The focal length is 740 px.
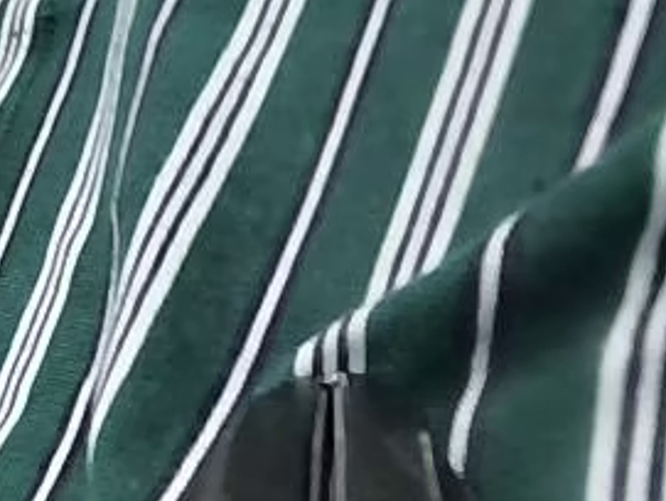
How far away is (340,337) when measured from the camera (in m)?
0.101

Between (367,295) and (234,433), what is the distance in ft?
0.110

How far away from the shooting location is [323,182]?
117 millimetres

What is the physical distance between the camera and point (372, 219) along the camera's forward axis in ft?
0.365

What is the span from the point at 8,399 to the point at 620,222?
0.121m

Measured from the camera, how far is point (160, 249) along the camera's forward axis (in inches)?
4.86

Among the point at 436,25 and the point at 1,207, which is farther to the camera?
the point at 1,207

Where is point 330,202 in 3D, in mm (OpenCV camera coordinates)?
(0, -7, 115)

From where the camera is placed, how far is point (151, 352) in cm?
11.7

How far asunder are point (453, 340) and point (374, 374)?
0.011 metres

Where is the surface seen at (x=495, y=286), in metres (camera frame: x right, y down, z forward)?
(0.021, 0.005, 0.098)

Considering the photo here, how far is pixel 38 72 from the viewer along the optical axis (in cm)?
18.7

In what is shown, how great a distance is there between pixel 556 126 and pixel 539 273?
0.026 meters

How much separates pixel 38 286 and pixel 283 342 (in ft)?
0.239

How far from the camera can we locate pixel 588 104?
11.4 cm

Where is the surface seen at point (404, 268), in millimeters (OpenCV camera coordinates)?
(10, 3, 105)

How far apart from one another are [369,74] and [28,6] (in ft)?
0.407

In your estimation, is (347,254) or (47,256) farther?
(47,256)

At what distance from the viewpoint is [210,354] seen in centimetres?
11.3

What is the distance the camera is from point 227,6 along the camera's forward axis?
139 millimetres
